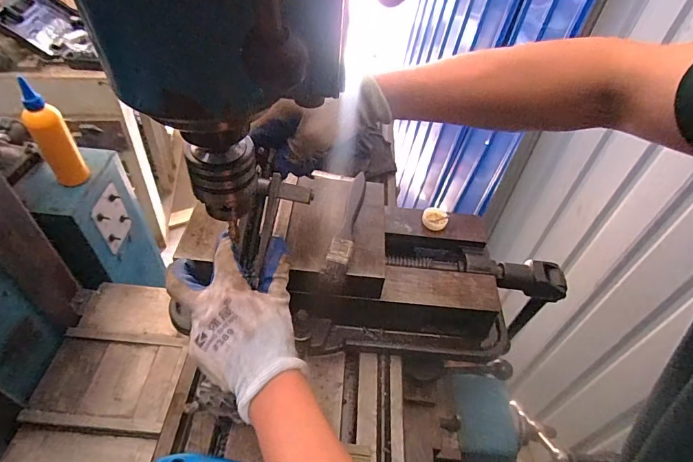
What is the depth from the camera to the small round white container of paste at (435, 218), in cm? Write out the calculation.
Edges: (421, 219), (448, 219)
Physical size across the line of sight ~ 3.6 cm
Apparent size = 448 - 421 = 27 px
Focal length ~ 410 px
Distance = focal length * physical size / apparent size = 410 * 3.6 / 27 = 54.7 cm
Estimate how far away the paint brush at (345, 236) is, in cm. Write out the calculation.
Edges: (360, 173), (330, 293)
Physical size across the line of sight ~ 14.1 cm
Apparent size = sqrt((360 - 330)**2 + (293 - 173)**2) = 124 px
Distance = focal length * physical size / apparent size = 410 * 14.1 / 124 = 46.6 cm
